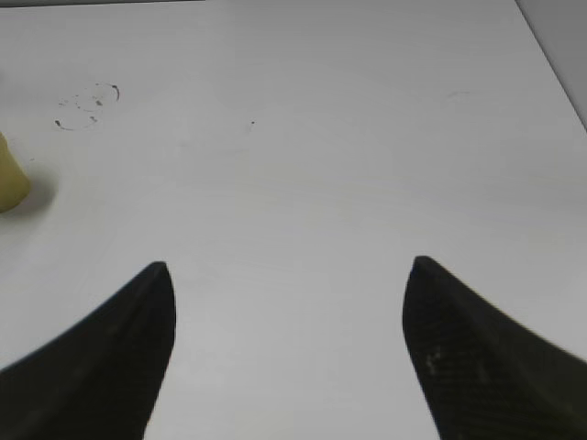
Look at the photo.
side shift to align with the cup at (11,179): Left: 245 mm
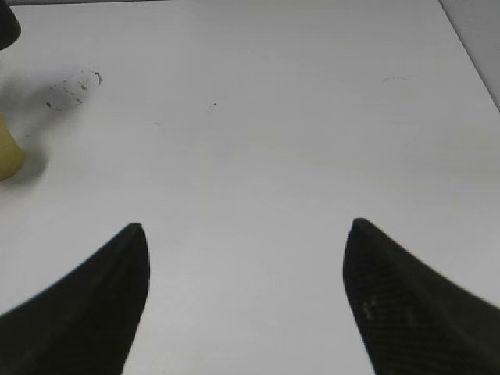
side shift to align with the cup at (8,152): Left: 246 mm
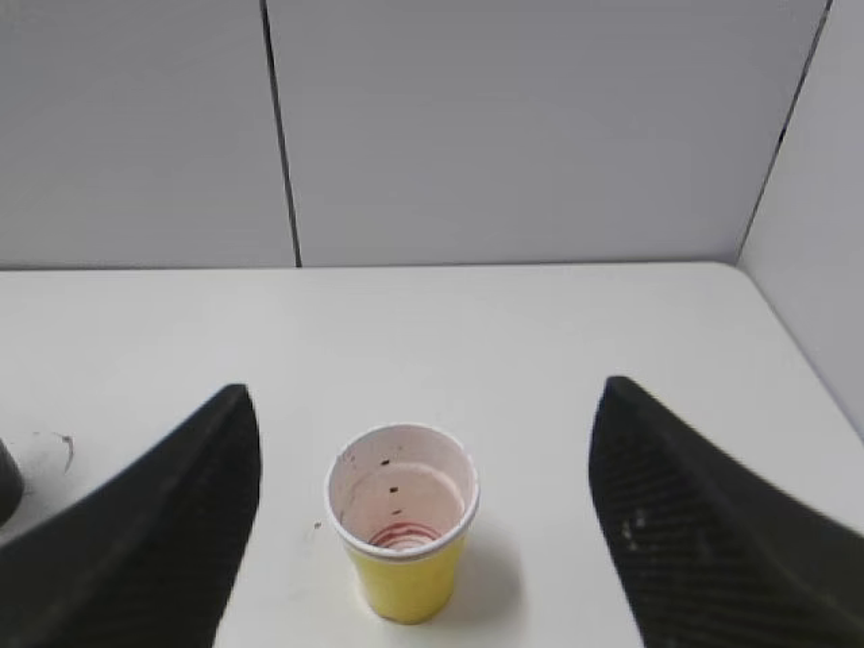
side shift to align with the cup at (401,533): Left: 12 mm
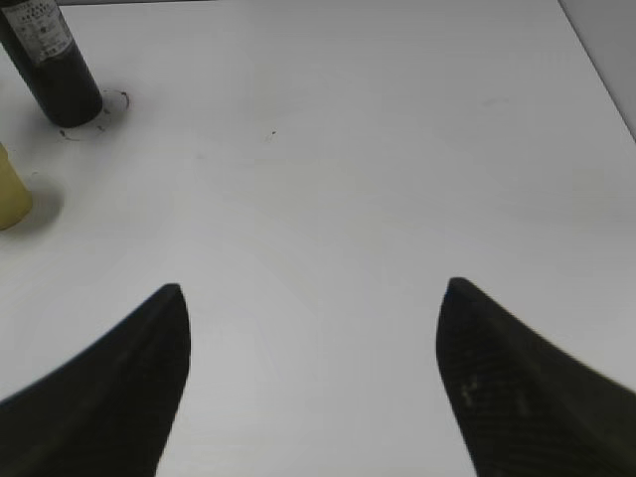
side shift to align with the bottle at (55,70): Left: 217 mm
